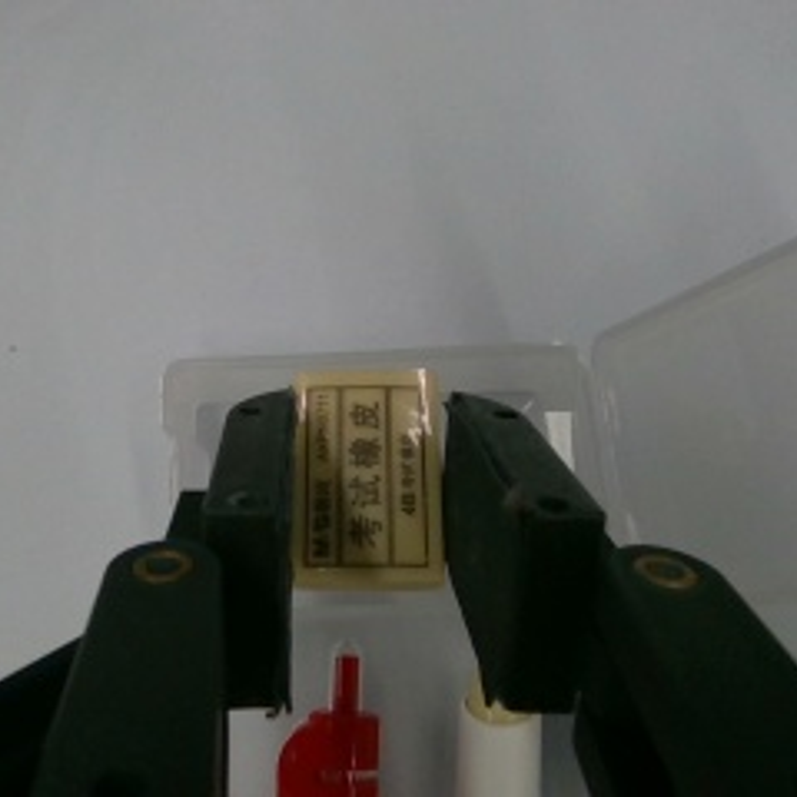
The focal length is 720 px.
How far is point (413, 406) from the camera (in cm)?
9.4
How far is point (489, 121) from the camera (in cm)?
16.3
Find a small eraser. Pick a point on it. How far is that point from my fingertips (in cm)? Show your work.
Where the fingertips would meet: at (355, 440), depth: about 11.2 cm
Small eraser: at (363, 436), depth: about 9.3 cm
Forward = object depth - fingertip depth = 9.3 - 11.2 = -1.9 cm
Right of the fingertips: about 0.0 cm
Down from the fingertips: about -0.2 cm
Total distance = sqrt(forward^2 + right^2 + down^2) = sqrt((-1.9)^2 + 0.0^2 + (-0.2)^2) = 1.9 cm
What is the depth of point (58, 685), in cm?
6.5
